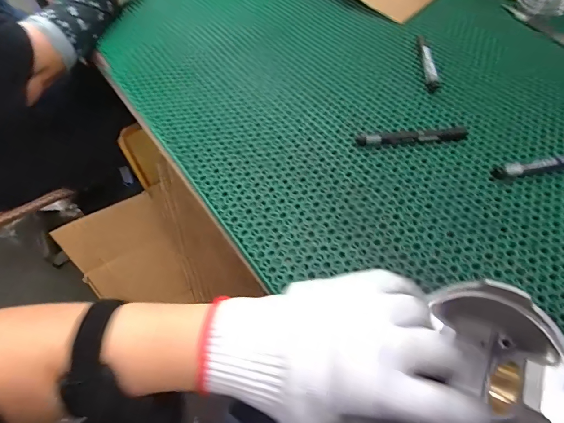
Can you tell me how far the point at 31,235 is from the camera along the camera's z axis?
107.8cm

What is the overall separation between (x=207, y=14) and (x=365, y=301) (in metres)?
0.69

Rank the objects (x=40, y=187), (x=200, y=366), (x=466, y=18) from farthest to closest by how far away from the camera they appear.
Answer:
(x=40, y=187)
(x=466, y=18)
(x=200, y=366)

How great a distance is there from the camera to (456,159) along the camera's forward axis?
0.46 metres

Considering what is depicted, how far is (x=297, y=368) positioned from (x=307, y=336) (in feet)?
0.06

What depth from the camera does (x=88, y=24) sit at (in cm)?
61.7

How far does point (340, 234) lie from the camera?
0.41 m

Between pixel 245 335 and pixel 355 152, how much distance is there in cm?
33.0

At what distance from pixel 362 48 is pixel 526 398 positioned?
54.7 centimetres

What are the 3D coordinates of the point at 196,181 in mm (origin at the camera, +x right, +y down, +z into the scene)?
(-114, -40, 462)

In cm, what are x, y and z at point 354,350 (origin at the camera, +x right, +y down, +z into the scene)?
(3.9, 7.5, 19.1)

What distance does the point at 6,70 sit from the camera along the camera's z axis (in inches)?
27.33

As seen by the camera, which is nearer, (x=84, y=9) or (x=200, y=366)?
(x=200, y=366)

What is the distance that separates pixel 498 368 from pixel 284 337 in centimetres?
20.4

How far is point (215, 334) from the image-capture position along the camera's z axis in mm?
211

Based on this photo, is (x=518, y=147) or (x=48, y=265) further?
(x=48, y=265)

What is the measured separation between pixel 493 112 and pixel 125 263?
0.89 meters

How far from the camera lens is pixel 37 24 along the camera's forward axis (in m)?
0.55

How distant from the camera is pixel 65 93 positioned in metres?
0.83

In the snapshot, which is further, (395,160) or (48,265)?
(48,265)

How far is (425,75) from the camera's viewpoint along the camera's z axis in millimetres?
547

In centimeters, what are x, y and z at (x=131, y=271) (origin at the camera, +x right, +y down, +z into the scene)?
(-41.3, 16.6, 94.9)

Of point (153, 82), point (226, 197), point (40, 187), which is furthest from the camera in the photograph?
point (40, 187)
